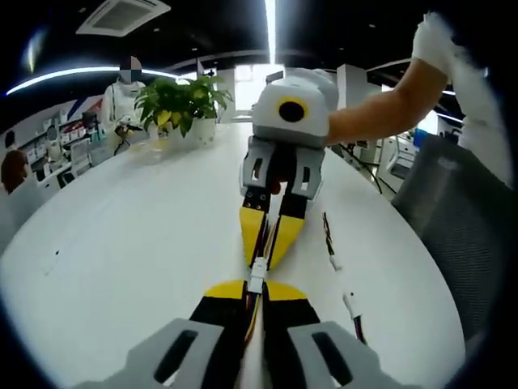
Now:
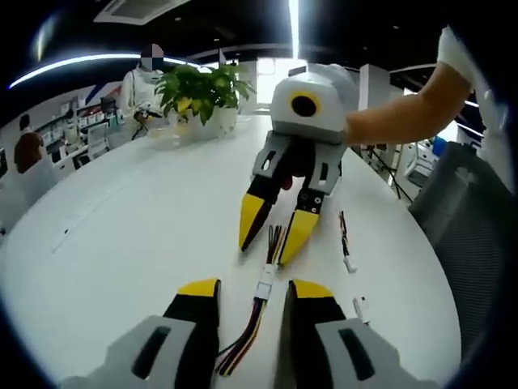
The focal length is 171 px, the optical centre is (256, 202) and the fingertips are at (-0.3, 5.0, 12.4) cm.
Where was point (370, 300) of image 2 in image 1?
[358, 296]
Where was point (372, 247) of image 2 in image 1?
[357, 244]
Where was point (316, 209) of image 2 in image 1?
[300, 214]
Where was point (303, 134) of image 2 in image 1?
[288, 139]
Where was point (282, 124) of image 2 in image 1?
[270, 130]
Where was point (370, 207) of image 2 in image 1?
[353, 206]
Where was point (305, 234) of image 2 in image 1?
[292, 238]
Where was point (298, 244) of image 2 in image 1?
[285, 248]
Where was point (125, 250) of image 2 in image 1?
[122, 266]
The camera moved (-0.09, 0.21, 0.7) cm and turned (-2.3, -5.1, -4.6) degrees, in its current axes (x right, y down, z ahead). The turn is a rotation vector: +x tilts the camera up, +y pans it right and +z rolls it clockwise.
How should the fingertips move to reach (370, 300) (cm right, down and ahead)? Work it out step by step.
In image 1: (358, 296)
Lens distortion: too large to triangulate
Depth by eye ≈ 10.7 cm
Right of the camera ≈ 10.1 cm
Down from the camera ≈ 8.6 cm
Offset = (right, down, depth) - fingertips = (10.1, 8.6, 10.7) - (-0.3, 5.0, 12.4) = (10.4, 3.6, -1.7) cm
Between the fingers? no
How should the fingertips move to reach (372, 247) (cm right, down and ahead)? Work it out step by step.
In image 1: (357, 244)
Lens distortion: too large to triangulate
Depth by eye ≈ 16.0 cm
Right of the camera ≈ 13.5 cm
Down from the camera ≈ 5.2 cm
Offset = (right, down, depth) - fingertips = (13.5, 5.2, 16.0) - (-0.3, 5.0, 12.4) = (13.8, 0.2, 3.6) cm
Between the fingers? no
